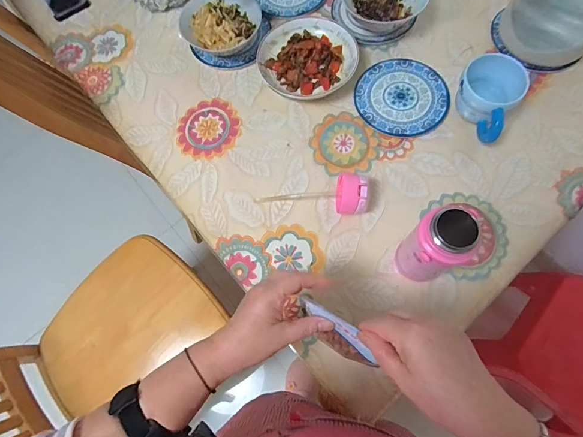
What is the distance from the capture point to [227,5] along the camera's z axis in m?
0.661

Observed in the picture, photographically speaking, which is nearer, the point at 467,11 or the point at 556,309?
the point at 467,11

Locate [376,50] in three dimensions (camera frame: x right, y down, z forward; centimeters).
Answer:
(16.5, -32.8, 66.2)

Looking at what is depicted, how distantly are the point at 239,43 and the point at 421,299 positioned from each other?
21.26 inches

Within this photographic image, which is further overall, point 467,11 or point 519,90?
point 467,11

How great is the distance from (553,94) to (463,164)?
8.57 inches

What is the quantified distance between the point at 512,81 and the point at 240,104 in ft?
1.514

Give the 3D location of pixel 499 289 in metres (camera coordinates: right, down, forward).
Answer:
(0.307, 0.104, 0.503)

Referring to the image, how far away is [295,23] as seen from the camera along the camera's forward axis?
2.123 feet

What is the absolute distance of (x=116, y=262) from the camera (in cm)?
91.0

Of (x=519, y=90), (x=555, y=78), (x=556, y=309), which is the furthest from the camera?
(x=556, y=309)

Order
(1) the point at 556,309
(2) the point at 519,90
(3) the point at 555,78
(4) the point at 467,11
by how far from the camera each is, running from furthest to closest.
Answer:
1. (1) the point at 556,309
2. (4) the point at 467,11
3. (3) the point at 555,78
4. (2) the point at 519,90

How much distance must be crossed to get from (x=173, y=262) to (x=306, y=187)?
1.588 ft

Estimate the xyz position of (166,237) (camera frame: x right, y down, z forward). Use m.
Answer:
(-0.524, 0.077, 1.433)

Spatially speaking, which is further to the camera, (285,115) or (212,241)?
(285,115)

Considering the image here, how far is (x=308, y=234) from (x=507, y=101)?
378mm

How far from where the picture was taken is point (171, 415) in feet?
1.004

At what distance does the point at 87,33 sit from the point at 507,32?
84.3cm

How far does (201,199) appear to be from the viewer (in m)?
0.586

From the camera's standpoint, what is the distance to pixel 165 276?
0.879 m

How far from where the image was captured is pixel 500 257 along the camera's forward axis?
1.713 feet

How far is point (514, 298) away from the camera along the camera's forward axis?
35.86 inches

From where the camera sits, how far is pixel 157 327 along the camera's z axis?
83.9 centimetres
